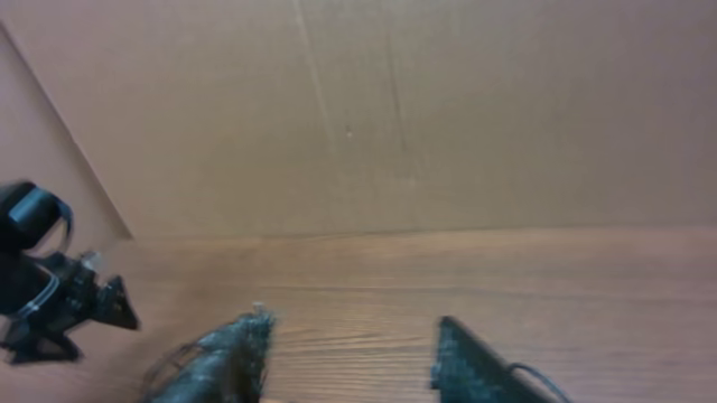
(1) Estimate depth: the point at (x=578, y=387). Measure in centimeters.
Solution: 40.5 cm
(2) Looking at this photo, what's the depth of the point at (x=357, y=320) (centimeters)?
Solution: 57.4 cm
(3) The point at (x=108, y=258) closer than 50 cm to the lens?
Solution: no
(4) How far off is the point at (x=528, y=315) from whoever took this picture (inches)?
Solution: 19.8 in
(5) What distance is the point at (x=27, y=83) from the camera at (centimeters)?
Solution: 89.0 cm
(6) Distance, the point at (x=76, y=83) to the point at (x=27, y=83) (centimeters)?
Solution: 18.7 cm
